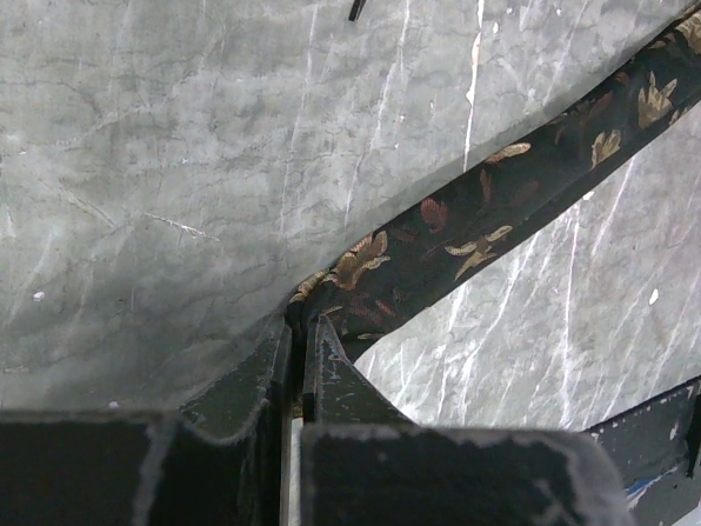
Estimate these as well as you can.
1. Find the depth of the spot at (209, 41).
Approx. 0.125m
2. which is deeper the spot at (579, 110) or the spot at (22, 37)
The spot at (579, 110)
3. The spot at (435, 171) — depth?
Approx. 0.180m
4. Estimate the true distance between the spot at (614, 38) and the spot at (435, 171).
Approx. 0.114m
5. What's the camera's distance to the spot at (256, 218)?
Approx. 0.144m
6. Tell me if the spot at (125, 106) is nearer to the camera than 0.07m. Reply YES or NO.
NO
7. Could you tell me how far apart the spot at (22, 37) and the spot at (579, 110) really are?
Approx. 0.196m
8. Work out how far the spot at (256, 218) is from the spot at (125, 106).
Approx. 0.045m
